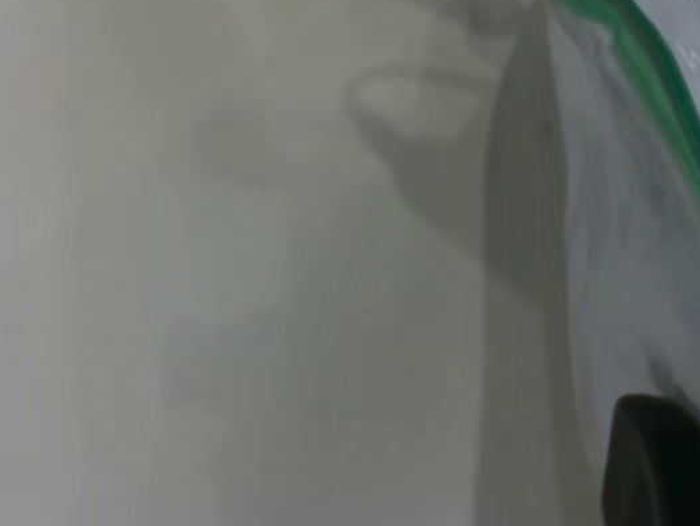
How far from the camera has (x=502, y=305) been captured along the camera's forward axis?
28.4cm

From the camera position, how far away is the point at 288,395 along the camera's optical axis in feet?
0.914

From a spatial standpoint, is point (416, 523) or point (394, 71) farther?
point (394, 71)

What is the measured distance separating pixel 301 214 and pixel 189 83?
8.2 cm

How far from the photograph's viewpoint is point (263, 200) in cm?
31.6

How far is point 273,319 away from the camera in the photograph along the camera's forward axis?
29.2cm

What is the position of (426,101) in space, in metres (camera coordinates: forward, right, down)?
(0.329, 0.031, -0.065)

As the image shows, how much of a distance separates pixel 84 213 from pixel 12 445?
0.296 feet

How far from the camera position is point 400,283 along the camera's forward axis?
29.3cm

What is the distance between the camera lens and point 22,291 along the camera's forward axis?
11.95 inches

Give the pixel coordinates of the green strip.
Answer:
[681,113]

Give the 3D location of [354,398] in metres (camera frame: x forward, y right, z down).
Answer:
(0.275, 0.001, 0.046)

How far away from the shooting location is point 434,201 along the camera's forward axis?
1.006 ft

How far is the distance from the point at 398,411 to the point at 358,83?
140mm

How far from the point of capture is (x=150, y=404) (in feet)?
0.925

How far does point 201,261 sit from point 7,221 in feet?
0.250

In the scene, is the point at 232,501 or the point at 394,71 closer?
the point at 232,501
